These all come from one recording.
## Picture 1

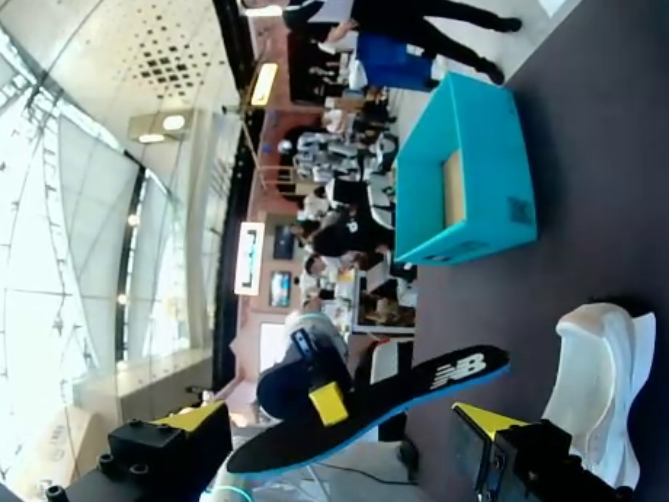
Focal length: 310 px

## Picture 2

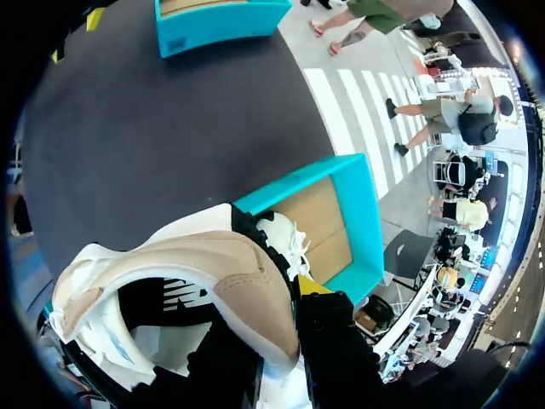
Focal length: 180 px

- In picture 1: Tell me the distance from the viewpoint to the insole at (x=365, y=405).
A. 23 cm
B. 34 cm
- A.
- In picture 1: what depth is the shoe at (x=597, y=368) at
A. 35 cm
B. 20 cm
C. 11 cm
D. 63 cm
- B.
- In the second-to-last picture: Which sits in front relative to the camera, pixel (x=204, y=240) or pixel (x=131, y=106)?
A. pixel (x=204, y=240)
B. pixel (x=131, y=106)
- B.
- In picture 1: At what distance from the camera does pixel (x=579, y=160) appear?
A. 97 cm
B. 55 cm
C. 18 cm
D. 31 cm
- D.
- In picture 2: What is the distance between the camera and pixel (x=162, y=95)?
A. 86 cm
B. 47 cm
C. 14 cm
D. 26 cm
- D.
